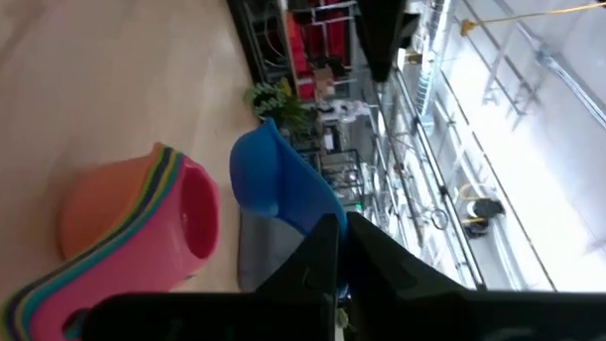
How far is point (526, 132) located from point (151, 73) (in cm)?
389.7

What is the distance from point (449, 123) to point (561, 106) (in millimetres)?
1690

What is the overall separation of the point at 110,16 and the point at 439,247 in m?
4.890

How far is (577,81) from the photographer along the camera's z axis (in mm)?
2647

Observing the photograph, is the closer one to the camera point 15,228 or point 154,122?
point 15,228

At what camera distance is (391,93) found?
501.4 centimetres

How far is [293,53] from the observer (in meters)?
3.453

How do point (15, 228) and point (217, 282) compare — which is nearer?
point (15, 228)

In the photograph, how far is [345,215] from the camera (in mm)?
103

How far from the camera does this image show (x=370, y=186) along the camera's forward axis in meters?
5.026

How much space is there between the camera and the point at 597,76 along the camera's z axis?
8.159 ft

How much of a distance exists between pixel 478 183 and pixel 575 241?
1.350 m

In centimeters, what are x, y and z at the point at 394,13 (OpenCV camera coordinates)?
(6.5, -11.2, 22.8)

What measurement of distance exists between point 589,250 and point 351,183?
2926 mm

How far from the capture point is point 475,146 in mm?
4090

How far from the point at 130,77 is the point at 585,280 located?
381.0 centimetres

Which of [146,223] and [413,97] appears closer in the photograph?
[146,223]

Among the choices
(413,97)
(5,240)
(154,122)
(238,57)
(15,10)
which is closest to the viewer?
(5,240)

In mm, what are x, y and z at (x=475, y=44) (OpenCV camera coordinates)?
(2124, -1554, 3903)

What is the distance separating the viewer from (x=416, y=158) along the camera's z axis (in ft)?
16.109

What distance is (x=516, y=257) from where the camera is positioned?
3602mm

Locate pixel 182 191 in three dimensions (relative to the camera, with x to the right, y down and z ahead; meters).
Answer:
(-0.075, 0.013, 0.203)

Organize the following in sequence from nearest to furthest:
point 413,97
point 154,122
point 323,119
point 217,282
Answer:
1. point 154,122
2. point 217,282
3. point 323,119
4. point 413,97
